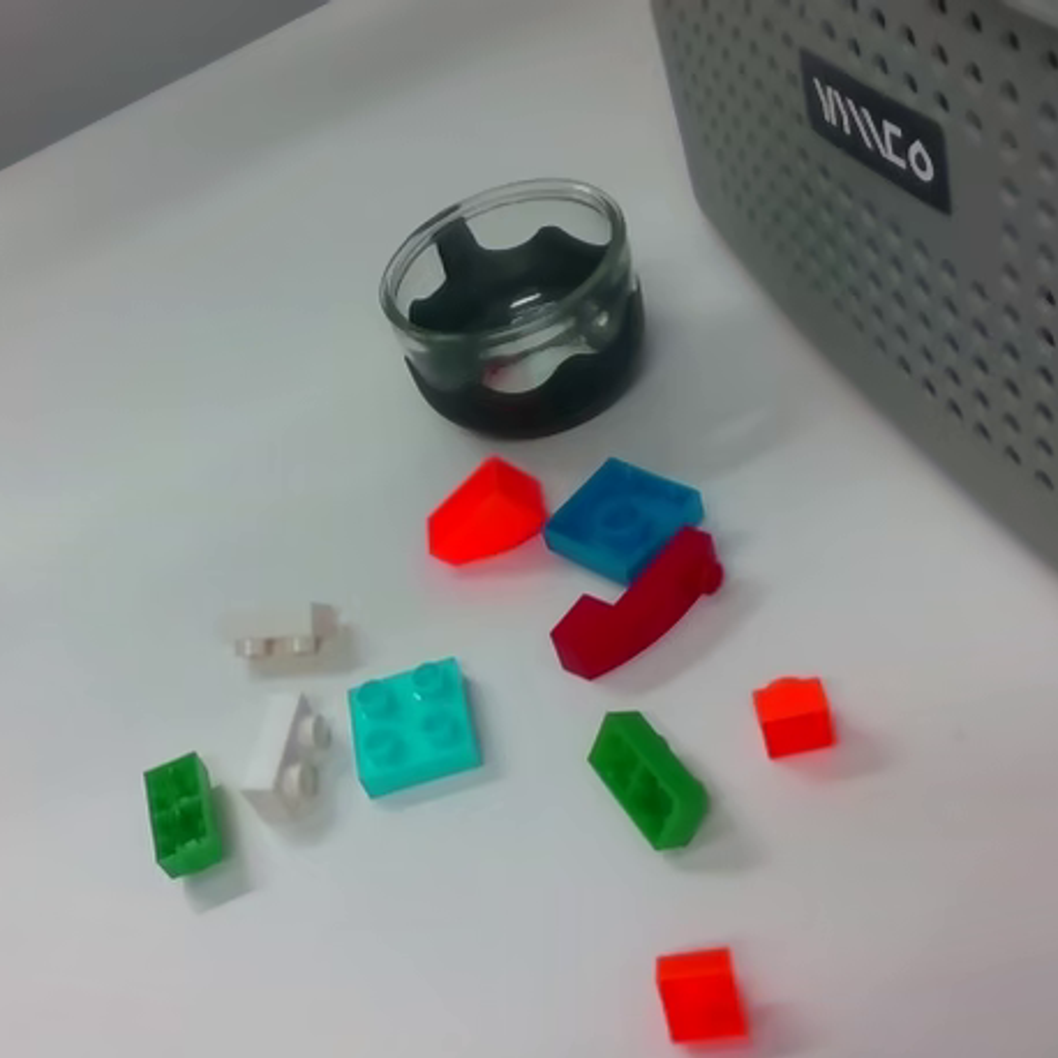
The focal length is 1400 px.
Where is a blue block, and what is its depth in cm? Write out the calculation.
Location: (412, 717)
Endpoints: (354, 745), (468, 709)
Size in pixels = sqrt((468 - 354)^2 + (745 - 709)^2) = 120 px
Real size ≈ 3.2 cm
Distance = focal length * real size / size in pixels = 1400 * 3.2 / 120 = 37.3 cm
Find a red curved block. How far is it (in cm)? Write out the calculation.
Location: (597, 636)
Endpoints: (560, 660), (714, 554)
Size in pixels = sqrt((714 - 560)^2 + (660 - 554)^2) = 187 px
Real size ≈ 5.0 cm
Distance = focal length * real size / size in pixels = 1400 * 5.0 / 187 = 37.4 cm
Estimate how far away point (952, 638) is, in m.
0.342
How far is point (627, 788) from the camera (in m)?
0.335
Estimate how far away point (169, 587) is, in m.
0.458
